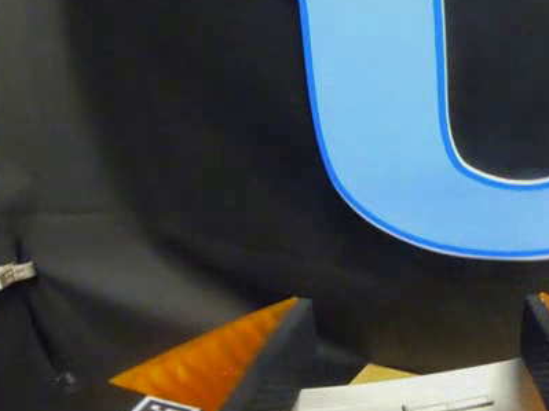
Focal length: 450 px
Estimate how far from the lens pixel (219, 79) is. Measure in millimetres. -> 395 mm
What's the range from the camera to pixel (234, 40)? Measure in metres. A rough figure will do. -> 0.37 m
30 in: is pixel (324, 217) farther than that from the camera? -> No
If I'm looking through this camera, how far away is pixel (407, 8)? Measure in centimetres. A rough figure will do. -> 26 cm
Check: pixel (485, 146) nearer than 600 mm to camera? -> Yes
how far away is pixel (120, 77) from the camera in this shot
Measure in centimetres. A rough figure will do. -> 48 cm
